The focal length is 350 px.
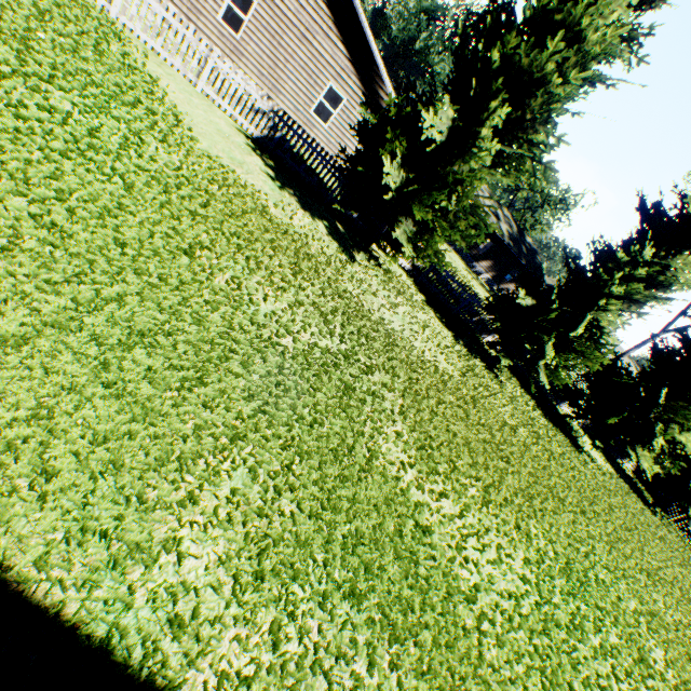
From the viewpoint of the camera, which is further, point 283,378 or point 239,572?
point 283,378

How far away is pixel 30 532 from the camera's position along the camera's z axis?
2.21 meters

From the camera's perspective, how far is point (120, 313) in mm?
3613

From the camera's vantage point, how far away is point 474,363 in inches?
508

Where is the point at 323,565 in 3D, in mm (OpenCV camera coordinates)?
(-221, 2197, 3455)

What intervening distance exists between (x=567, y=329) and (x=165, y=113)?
13654 millimetres

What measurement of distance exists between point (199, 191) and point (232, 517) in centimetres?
584

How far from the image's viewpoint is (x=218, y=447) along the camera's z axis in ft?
11.2

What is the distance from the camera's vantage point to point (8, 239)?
328cm

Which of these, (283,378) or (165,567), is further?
(283,378)

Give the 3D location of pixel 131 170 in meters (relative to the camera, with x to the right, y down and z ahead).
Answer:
(-3.31, -2.71, 5.34)

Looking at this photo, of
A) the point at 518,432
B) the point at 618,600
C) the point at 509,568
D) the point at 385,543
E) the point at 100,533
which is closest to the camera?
the point at 100,533

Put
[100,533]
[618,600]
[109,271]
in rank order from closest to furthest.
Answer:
1. [100,533]
2. [109,271]
3. [618,600]

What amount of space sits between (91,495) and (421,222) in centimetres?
1041

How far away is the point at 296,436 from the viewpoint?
430 centimetres

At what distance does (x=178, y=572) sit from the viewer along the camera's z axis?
8.52 ft

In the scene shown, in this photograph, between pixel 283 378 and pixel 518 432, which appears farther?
pixel 518 432

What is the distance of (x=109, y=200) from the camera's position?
461cm

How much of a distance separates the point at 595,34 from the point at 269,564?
1123cm

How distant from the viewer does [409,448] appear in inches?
233

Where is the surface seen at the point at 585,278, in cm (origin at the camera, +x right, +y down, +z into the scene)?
(836, -235, 1202)

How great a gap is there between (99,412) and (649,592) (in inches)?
593

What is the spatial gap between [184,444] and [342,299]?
5.25m
